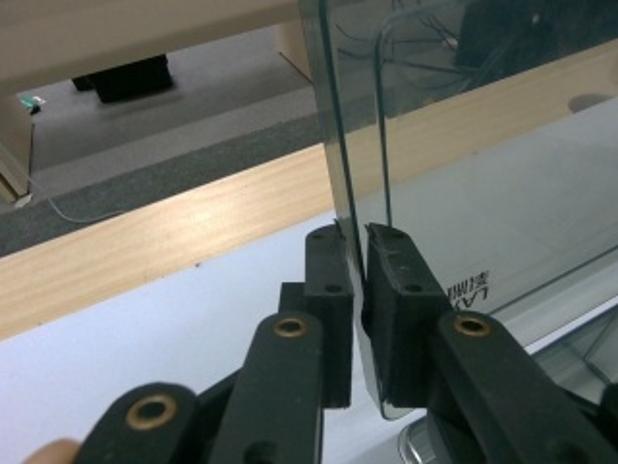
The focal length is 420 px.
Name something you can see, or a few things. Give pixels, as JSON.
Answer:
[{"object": "clear lid", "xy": [532, 184]}]

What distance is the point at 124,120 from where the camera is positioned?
169.5 centimetres

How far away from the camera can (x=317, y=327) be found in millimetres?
70

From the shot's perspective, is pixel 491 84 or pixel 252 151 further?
pixel 252 151

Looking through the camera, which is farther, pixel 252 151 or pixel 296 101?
pixel 296 101

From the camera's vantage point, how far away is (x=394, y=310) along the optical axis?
0.077m

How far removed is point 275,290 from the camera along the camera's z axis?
0.228 metres

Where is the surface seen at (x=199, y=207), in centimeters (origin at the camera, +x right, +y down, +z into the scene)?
(-8.1, -1.8, 31.4)

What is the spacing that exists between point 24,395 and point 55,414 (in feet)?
0.071

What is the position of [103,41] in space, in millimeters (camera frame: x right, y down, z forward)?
(-600, -556, 1234)

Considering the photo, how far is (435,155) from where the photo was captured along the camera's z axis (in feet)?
0.392

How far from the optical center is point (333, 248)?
99mm

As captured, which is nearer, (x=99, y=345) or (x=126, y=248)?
(x=99, y=345)

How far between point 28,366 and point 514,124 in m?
0.243

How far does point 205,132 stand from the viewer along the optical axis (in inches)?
62.31

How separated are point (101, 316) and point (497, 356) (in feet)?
0.722

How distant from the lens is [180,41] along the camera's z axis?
1336mm

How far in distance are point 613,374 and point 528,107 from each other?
11.8 centimetres
